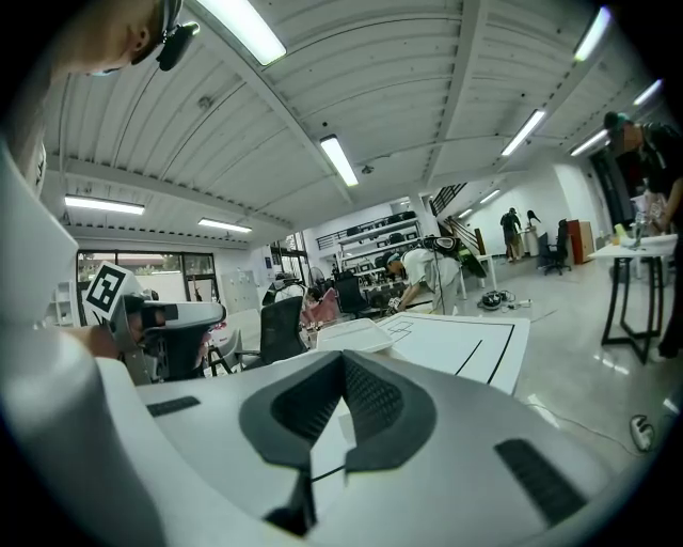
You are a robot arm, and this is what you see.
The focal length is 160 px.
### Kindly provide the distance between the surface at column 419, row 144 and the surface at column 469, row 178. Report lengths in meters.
1.840m.

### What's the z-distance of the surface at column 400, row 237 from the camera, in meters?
3.230m.

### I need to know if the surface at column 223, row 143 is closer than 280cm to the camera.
Yes.

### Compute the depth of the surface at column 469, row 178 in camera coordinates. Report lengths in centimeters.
288.5cm.

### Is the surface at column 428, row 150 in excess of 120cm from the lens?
Yes.

